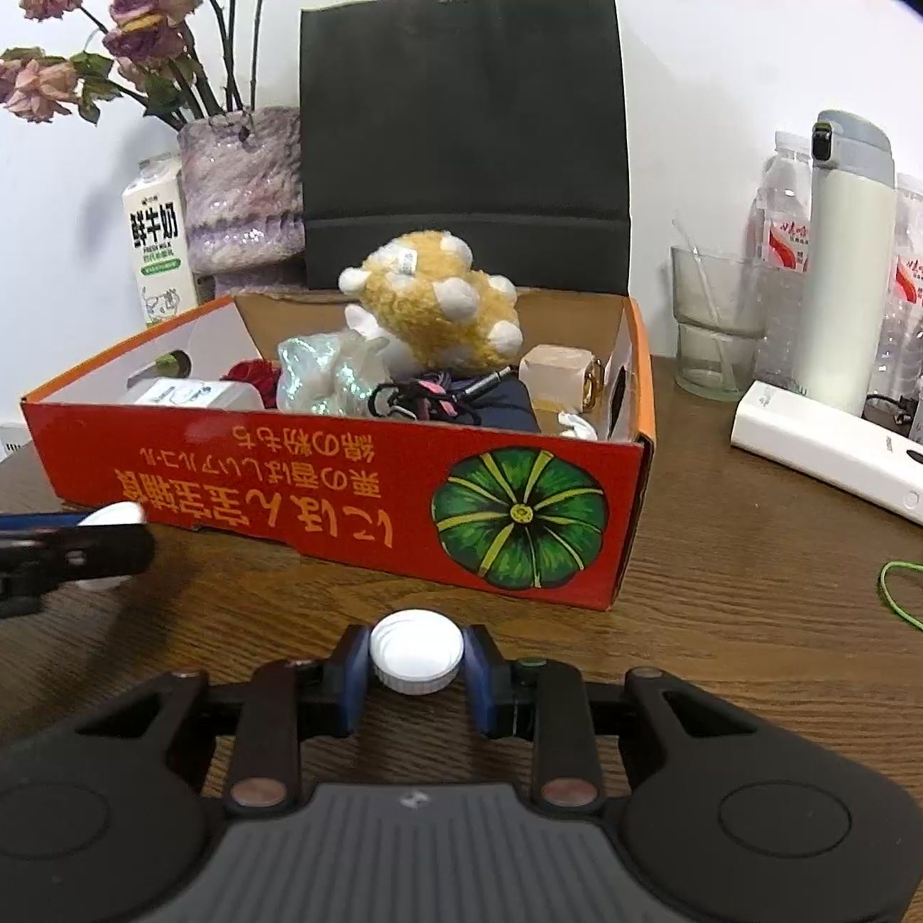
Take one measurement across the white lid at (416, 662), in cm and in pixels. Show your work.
True span: about 2.5 cm
Opposite edges: (416, 609), (416, 694)
Apparent span = 694 - 609 = 85 px
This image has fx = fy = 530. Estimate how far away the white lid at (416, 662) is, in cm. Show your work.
Depth = focal length * true span / apparent span = 530 * 2.5 / 85 = 15.6 cm
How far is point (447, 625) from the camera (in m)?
0.155
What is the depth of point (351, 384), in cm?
24.2
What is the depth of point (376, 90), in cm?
30.5
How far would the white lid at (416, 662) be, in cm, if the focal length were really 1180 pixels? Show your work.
Depth = focal length * true span / apparent span = 1180 * 2.5 / 85 = 34.7 cm
